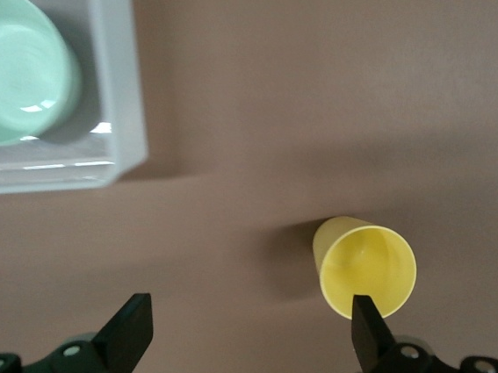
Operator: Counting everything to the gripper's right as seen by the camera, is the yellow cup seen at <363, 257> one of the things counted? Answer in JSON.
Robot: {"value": "yes"}
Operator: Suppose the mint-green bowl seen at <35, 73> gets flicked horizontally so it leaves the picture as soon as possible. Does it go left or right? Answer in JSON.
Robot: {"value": "left"}
